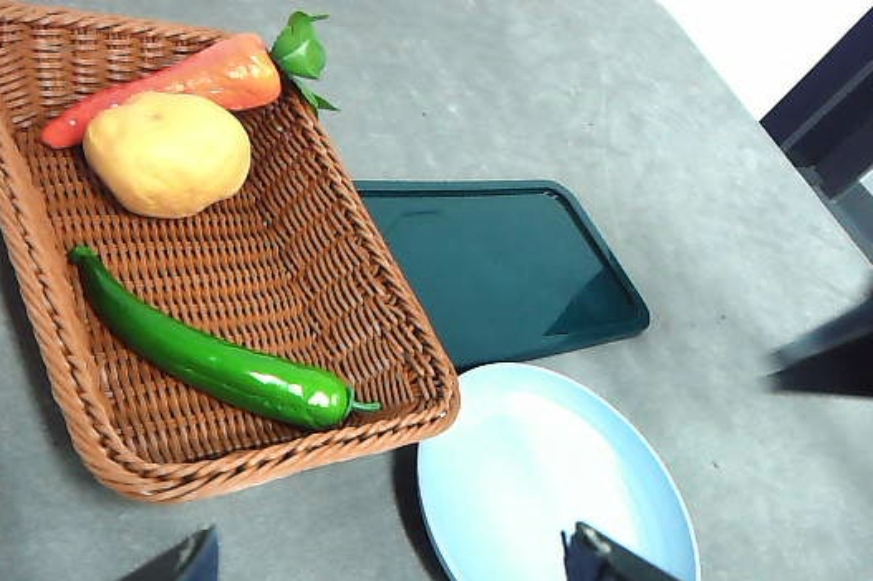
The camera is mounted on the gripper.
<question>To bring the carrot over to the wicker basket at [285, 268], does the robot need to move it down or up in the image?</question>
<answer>down</answer>
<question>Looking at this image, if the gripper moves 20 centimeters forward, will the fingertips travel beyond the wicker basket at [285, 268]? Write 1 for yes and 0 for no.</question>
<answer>0</answer>
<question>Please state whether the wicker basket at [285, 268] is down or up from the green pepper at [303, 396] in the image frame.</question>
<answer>up</answer>
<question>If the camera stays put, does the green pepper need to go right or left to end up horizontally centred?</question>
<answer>right</answer>
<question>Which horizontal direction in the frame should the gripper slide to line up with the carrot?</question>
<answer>left</answer>
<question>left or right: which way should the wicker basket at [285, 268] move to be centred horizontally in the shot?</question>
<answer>right</answer>
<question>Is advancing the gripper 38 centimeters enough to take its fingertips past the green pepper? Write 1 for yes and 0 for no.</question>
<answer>1</answer>
